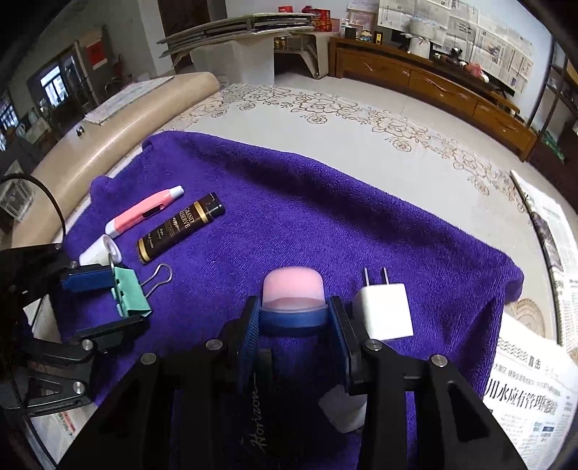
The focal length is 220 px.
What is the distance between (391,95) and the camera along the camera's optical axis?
125.2 cm

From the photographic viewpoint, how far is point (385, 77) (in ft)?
4.09

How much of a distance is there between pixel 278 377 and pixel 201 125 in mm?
315

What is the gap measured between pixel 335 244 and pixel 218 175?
11.9 cm

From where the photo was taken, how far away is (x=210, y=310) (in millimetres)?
127

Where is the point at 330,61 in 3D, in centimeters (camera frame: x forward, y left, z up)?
(135.1, -30.5, 152.9)

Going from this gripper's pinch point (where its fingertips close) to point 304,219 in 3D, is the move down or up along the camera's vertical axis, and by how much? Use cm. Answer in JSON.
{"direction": "up", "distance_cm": 5.6}

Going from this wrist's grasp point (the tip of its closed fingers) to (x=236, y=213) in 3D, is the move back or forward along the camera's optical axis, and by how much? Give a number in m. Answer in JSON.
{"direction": "forward", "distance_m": 0.035}

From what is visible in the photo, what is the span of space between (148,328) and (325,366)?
0.12 meters

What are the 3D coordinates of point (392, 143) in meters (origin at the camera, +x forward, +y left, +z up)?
(0.221, -0.115, 0.120)

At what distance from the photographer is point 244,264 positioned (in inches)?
5.59

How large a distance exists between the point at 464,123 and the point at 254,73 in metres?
1.54

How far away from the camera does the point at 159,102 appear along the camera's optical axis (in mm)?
265

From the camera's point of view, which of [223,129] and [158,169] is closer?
[158,169]

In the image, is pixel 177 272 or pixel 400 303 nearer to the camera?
pixel 400 303

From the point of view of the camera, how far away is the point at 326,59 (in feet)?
4.36

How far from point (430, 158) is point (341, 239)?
171 mm

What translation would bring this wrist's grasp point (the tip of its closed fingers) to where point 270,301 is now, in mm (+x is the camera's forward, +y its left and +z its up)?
(-15, 13, 8)

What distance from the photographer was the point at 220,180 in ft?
0.60

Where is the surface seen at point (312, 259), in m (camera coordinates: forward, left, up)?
(0.142, -0.012, -0.008)

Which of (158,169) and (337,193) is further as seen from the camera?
(158,169)

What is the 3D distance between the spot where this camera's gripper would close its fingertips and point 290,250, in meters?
0.04

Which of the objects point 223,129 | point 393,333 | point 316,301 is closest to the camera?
point 393,333

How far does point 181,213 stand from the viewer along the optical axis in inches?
6.17

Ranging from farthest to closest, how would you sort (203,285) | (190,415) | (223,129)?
(223,129) → (203,285) → (190,415)

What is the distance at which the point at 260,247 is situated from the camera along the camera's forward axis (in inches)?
5.84

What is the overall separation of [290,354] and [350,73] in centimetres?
199.6
